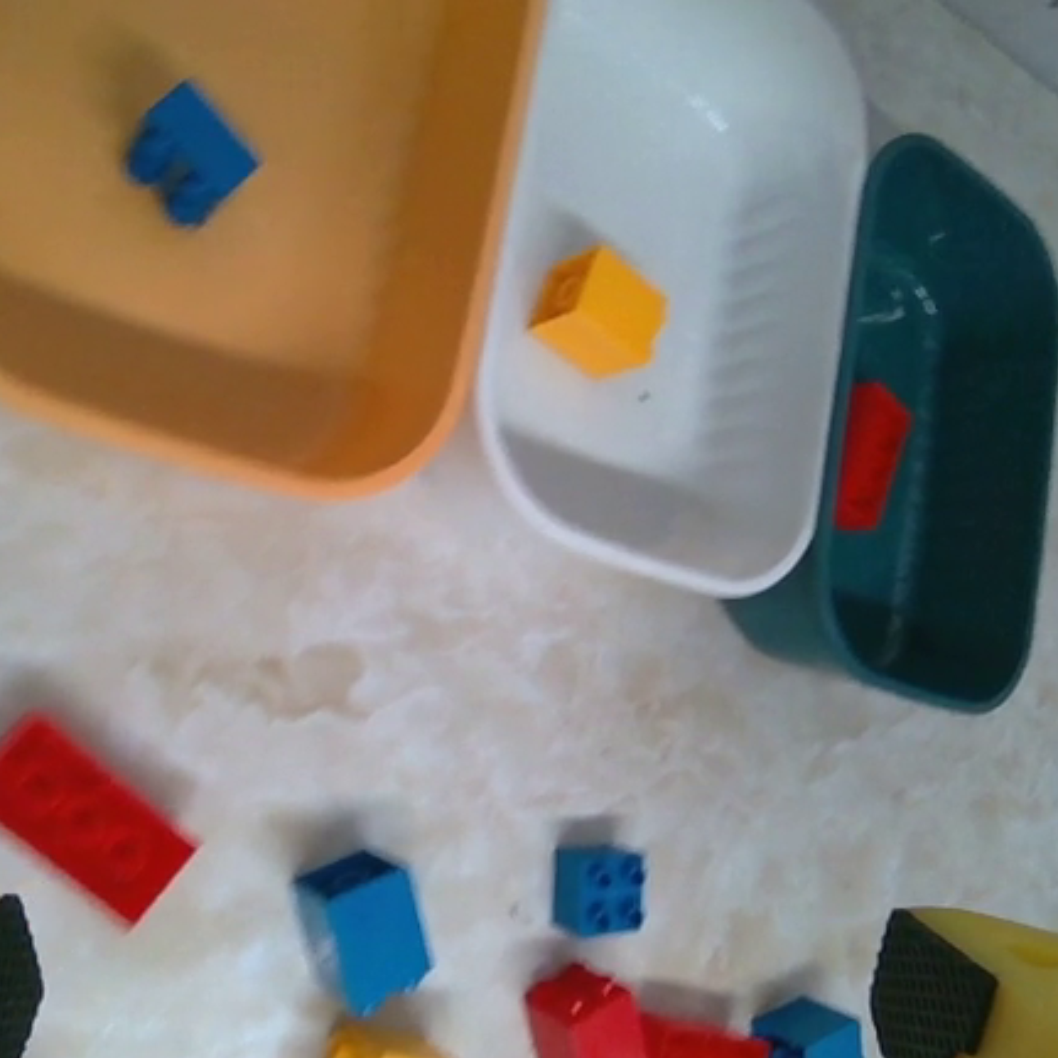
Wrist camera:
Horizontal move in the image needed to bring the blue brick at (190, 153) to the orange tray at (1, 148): left.
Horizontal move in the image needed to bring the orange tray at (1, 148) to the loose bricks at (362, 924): right.
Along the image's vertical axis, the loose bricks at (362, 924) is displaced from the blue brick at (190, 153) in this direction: down.
